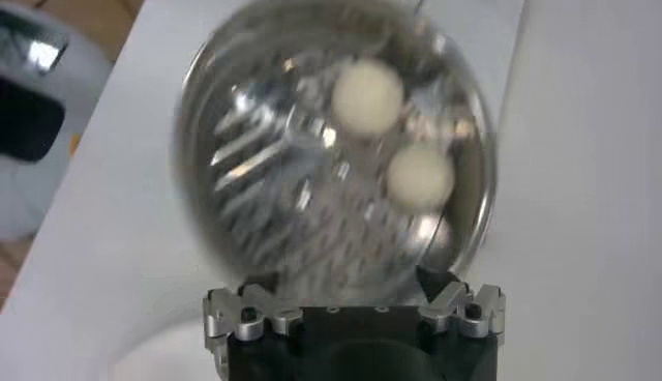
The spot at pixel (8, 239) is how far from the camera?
around 850mm
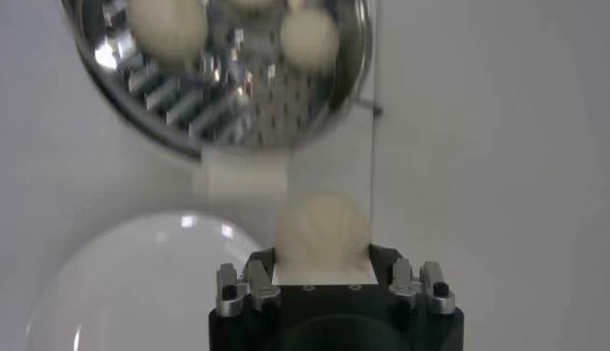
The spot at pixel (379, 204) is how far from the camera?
around 591mm
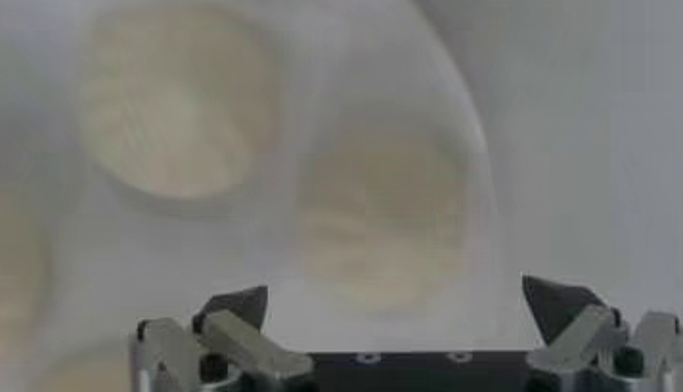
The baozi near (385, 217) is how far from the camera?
around 310mm
